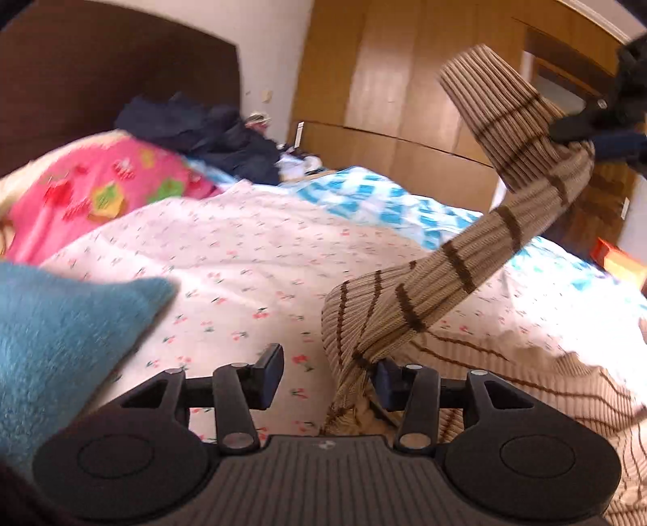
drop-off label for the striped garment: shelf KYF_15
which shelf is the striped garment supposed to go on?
it should go on shelf KYF_15.
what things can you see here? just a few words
striped knit garment, bedding, fluffy cushion, dark clothes, wooden cabinets, black gripper
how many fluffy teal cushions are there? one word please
one
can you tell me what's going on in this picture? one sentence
a beige and brown striped knit garment is being held up over a messy bed, with a black gripper in the foreground and wooden cabinets behind.
By what amount is point (484, 345) deeper than point (111, 380)? Use a full sentence.
Behind point (111, 380), at a greater camera distance, sits point (484, 345), by 9.9 cm.
Is point (147, 231) farther from the camera than point (301, 380), or is it the other way around? Use a full sentence.
Of the two, point (147, 231) and point (301, 380), the farther is point (147, 231).
how far away is point (214, 49) from the camera in this shot
Tell me briefly.
The camera sees point (214, 49) at a depth of 92.7 cm.
farther from camera: the pink cartoon blanket @ (105, 186) than point (352, 153)?
no
